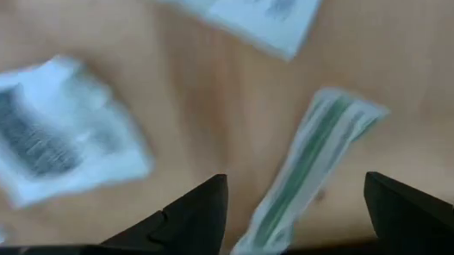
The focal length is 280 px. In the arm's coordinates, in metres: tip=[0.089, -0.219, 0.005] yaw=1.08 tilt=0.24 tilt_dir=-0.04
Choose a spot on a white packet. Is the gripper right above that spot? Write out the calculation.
White packet: pixel (68, 145)
Where the gripper would land: (290, 167)
Error right in the picture ≈ -0.085 m
Error up in the picture ≈ 0.016 m
Picture right, in the arm's axes = (cos(yaw), sin(yaw)) = (cos(1.08), sin(1.08)) = (0.471, 0.882)
Picture up, in the arm's axes = (-sin(yaw), cos(yaw)) = (-0.882, 0.471)
Move = error right × picture right + error up × picture up = -0.085 × (0.471, 0.882) + 0.016 × (-0.882, 0.471) = (-0.054, -0.067) m
New position = tip + move = (0.089, -0.219) + (-0.054, -0.067) = (0.035, -0.286) m
Distance to move = √((-0.054)² + (-0.067)²) = 0.086 m
Lined up (within 0.02 m)? 0.086 ≥ 0.02, so no
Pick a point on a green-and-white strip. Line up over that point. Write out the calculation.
Green-and-white strip: pixel (341, 115)
Where the gripper would land: (290, 167)
Error right in the picture ≈ 0.018 m
Error up in the picture ≈ 0.023 m
Picture right, in the arm's axes = (cos(yaw), sin(yaw)) = (cos(1.08), sin(1.08)) = (0.471, 0.882)
Picture up, in the arm's axes = (-sin(yaw), cos(yaw)) = (-0.882, 0.471)
Move = error right × picture right + error up × picture up = 0.018 × (0.471, 0.882) + 0.023 × (-0.882, 0.471) = (-0.012, 0.027) m
New position = tip + move = (0.089, -0.219) + (-0.012, 0.027) = (0.077, -0.192) m
Distance to move = √((-0.012)² + 0.027²) = 0.030 m
Already lined up (within 0.02 m)? 0.030 ≥ 0.02, so no
